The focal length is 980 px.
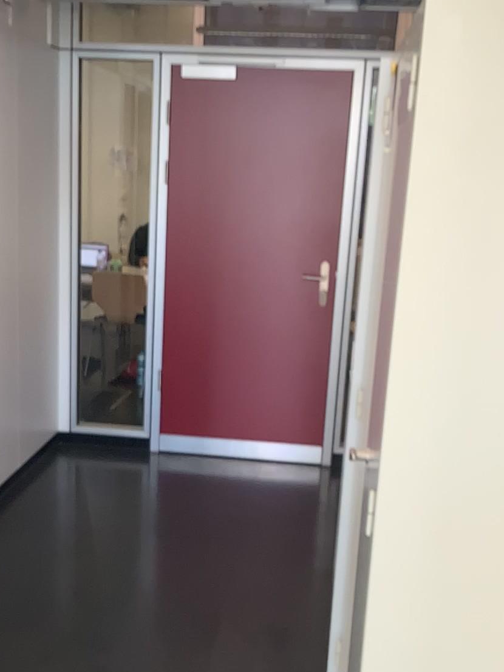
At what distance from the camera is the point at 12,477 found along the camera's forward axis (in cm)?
478

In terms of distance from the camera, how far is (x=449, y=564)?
189cm

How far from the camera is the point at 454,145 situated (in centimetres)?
176

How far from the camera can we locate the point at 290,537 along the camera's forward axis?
437 cm

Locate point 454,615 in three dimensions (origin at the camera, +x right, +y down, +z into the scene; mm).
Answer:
(398, 547, 1910)

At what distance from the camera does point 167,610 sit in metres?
3.53

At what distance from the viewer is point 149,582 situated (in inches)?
148

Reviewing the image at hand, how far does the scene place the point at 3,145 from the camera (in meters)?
4.52

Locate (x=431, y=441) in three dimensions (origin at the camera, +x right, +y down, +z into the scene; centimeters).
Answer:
(34, 20, 186)

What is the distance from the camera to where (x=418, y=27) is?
1758 millimetres

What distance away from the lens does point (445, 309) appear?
71.4 inches
